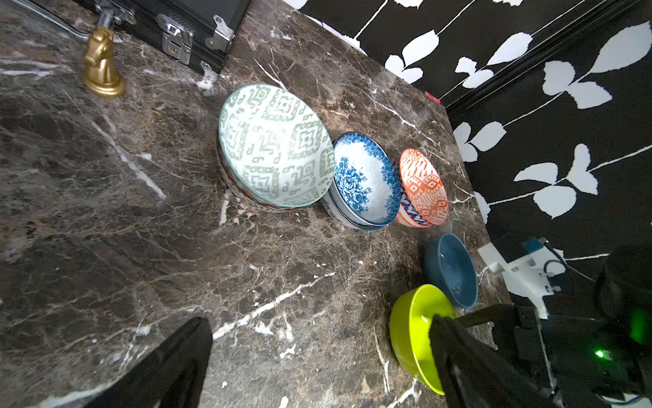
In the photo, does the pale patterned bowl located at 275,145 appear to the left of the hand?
yes

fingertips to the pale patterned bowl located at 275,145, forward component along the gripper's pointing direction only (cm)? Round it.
20 cm

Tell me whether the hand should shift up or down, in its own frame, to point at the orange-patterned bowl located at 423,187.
down

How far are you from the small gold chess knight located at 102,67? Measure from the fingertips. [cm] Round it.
25 cm

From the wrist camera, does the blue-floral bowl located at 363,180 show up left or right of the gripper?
right

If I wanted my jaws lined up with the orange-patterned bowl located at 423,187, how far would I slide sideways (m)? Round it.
right: 0.17 m

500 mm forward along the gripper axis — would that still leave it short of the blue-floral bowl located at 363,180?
no

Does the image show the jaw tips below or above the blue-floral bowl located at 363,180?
below

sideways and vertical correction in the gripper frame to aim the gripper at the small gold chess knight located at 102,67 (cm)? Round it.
left: 18 cm; up: 9 cm

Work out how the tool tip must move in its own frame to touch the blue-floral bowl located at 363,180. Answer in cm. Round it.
right: 6 cm; down: 4 cm; forward: 24 cm

